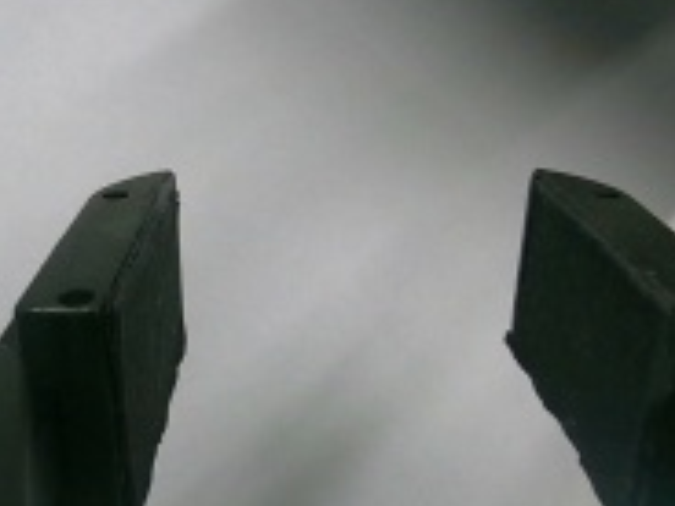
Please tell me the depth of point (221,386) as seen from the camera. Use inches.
5.4 inches
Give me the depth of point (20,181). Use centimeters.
15.2 centimeters
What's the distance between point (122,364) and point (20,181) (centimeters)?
8.7 centimeters
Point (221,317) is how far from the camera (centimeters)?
14.4 centimeters
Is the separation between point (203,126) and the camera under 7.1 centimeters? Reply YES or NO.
NO
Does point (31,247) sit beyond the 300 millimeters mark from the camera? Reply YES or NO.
NO
